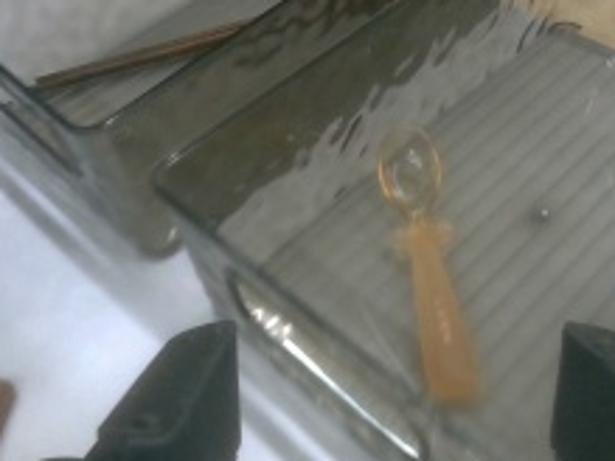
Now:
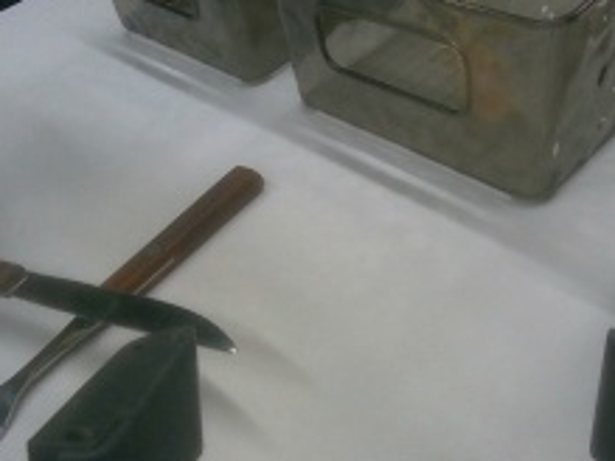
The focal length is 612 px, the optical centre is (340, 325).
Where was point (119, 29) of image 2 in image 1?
out of view
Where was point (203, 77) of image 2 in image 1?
[92, 230]
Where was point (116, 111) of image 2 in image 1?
out of view
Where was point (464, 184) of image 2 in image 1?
out of view
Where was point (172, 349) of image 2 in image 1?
on the gripper
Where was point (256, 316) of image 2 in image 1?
out of view
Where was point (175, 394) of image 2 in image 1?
on the gripper
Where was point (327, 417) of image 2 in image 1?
out of view
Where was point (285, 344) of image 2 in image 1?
out of view
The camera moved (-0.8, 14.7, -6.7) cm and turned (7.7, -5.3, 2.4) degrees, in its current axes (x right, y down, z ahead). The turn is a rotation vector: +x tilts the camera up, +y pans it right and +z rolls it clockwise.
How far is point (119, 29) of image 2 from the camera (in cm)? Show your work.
Match in image 1: out of view, so can't triangulate
Depth by eye ≈ 42.0 cm
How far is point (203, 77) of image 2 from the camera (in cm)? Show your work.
Match in image 1: (92, 230)
Lens distortion: small
Corrected for the turn = (92, 230) rotated by (-7.7, 5.3, -2.4) degrees = (156, 324)
Parallax in y = 324 − 77 = 247 px
Pixels from centre = 324 − 325 = -1 px
Depth = (focal length × move down − pixels from centre × move ahead) / parallax = (612 × 14.7 − (-1) × (-6.7)) / 247 = (8996.4 − 6.7) / 247 = 8989.7 / 247 = 36.4 cm
